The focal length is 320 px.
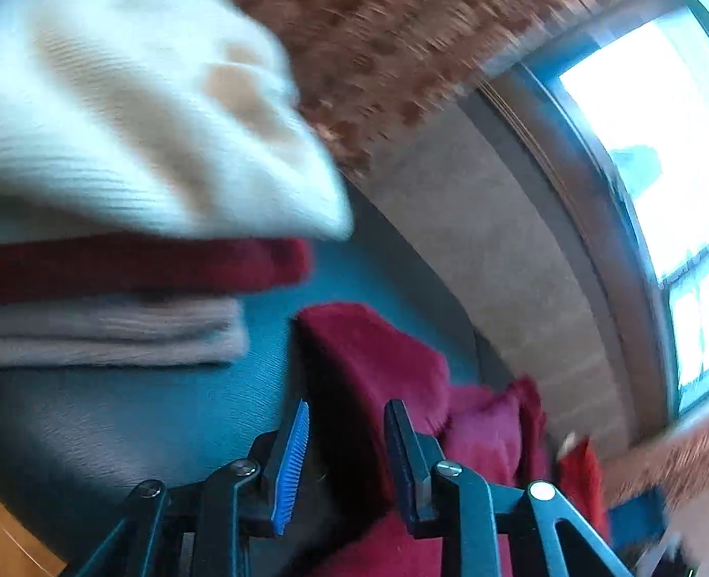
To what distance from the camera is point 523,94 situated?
50.2 cm

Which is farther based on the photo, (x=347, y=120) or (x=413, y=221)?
(x=413, y=221)

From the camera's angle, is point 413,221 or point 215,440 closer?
point 215,440

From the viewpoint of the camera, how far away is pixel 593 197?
54.8cm

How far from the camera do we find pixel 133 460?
0.096 metres

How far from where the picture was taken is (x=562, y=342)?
715mm

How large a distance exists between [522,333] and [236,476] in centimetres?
81.0

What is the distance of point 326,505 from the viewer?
5.98 inches

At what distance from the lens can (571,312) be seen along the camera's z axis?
2.221 feet

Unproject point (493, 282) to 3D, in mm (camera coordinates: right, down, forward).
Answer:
(324, -19, 698)

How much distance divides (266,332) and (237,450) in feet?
0.257

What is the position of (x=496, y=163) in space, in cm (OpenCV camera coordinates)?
(29.4, -26.7, 58.7)

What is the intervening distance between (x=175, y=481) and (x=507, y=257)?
0.721 metres

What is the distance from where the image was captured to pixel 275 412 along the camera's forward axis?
0.547ft

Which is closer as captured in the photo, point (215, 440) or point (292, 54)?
point (215, 440)

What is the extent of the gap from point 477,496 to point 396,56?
555 mm

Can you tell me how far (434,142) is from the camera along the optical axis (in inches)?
23.75

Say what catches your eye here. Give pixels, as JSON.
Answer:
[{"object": "crimson garment", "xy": [379, 365]}, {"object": "bright window", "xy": [677, 169]}, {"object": "cream ribbed knit", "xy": [112, 134]}, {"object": "brown patterned curtain", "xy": [379, 40]}]
